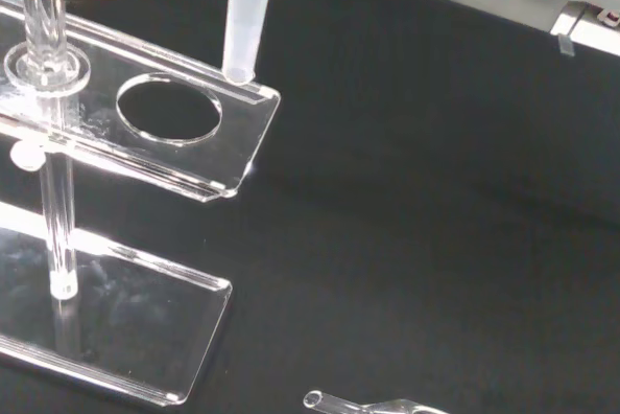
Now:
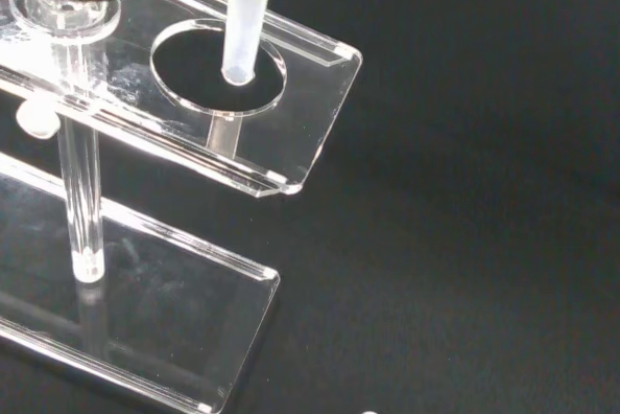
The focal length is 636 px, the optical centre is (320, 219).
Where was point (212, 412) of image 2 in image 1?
[179, 400]
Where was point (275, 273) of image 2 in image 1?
[227, 283]
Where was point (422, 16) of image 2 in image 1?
[346, 60]
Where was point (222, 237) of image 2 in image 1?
[180, 256]
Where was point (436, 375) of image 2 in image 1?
[370, 360]
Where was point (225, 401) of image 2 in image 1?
[190, 391]
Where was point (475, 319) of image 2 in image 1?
[401, 312]
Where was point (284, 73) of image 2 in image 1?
[220, 110]
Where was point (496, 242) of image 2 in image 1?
[417, 247]
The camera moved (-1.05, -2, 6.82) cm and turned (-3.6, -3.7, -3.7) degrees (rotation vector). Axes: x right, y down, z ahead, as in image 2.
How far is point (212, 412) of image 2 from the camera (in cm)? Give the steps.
In image 1: (179, 400)
Lens distortion: small
Without the rotation = (179, 400) rotated by (3.6, 3.7, 3.7) degrees = (214, 348)
Shift in y = 348 - 412 = -64 px
Pixels from centre = 348 - 219 = 129 px
Depth = (focal length × move down - pixels from centre × move ahead) / shift = (636 × (-2) - 129 × 6.82) / (-64) = (-1272 - 879.78) / (-64) = -2151.78 / (-64) = 33.6 cm
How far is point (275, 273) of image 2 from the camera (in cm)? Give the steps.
In image 1: (227, 283)
Lens distortion: small
Without the rotation = (227, 283) rotated by (3.6, 3.7, 3.7) degrees = (266, 238)
Shift in y = 238 - 273 = -35 px
Pixels from centre = 238 - 219 = 19 px
Depth = (focal length × move down - pixels from centre × move ahead) / shift = (636 × (-2) - 19 × 6.82) / (-35) = (-1272 - 129.58) / (-35) = -1401.58 / (-35) = 40.0 cm
